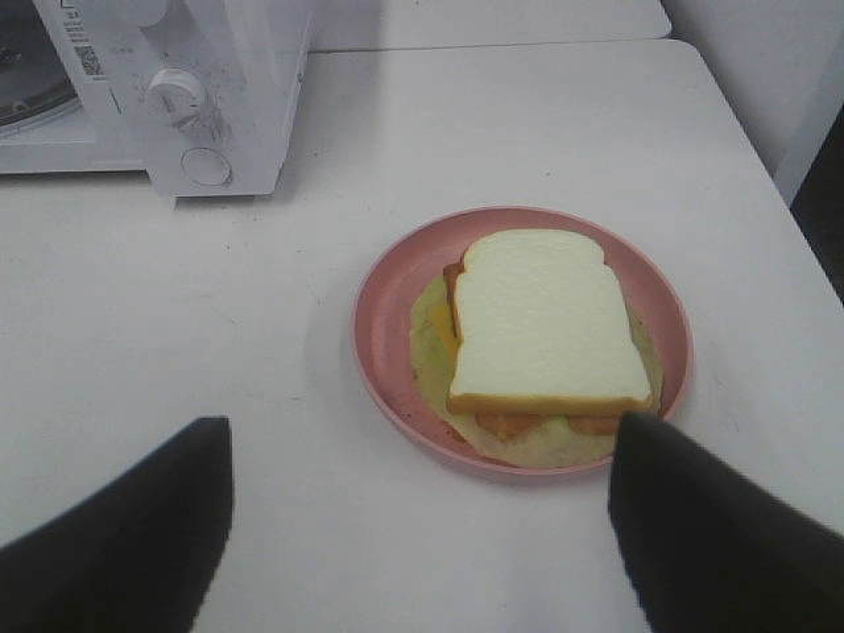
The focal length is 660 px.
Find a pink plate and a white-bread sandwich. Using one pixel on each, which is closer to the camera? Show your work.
Pink plate: at (397, 280), depth ≈ 46.5 cm
White-bread sandwich: at (546, 348), depth ≈ 37.6 cm
Comparison: 37.6 < 46.5
Closer to the camera: white-bread sandwich
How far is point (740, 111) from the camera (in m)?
0.64
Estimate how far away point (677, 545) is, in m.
0.10
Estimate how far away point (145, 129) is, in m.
0.48
